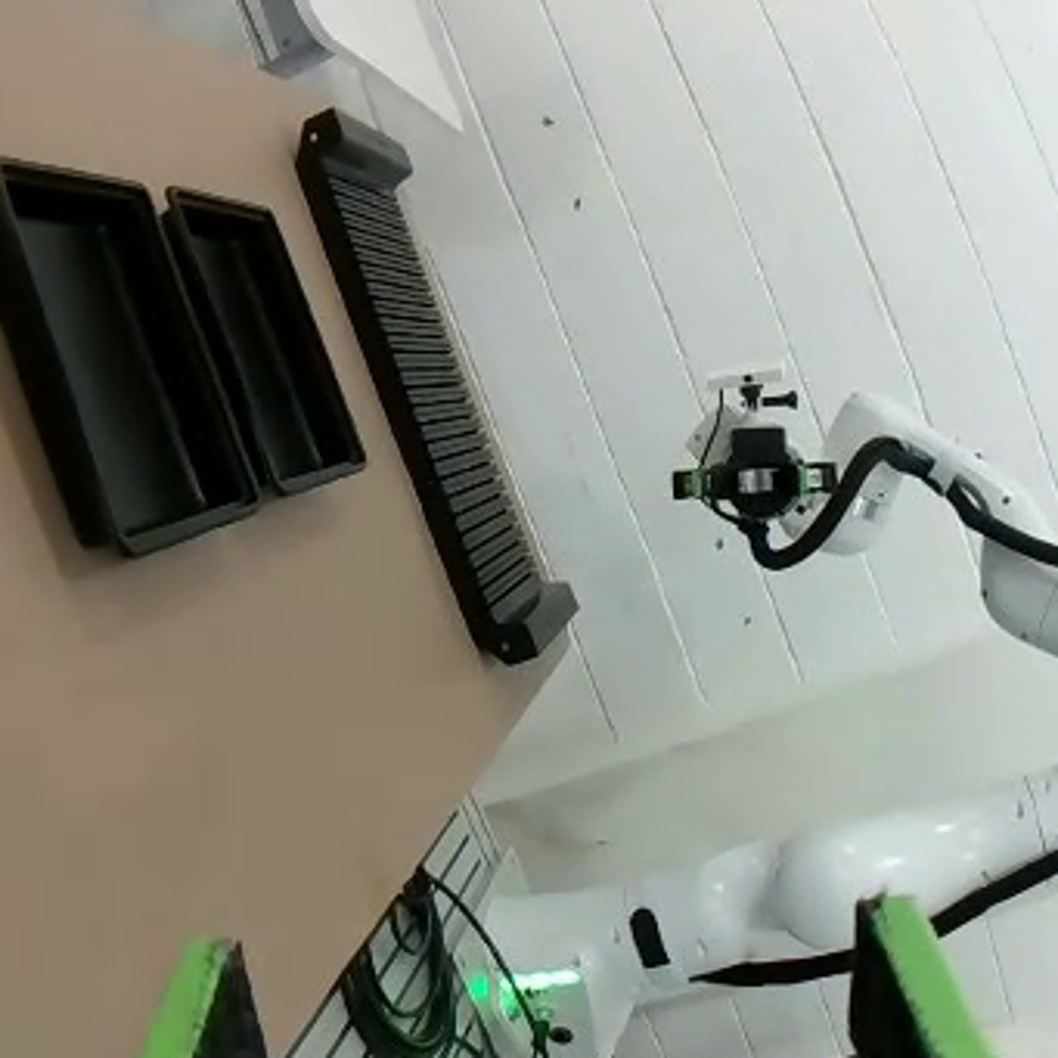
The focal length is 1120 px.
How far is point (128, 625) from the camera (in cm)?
47.1
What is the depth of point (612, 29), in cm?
193.8
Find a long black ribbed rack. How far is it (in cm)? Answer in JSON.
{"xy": [516, 609], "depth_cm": 93.6}
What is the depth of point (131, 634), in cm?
47.1
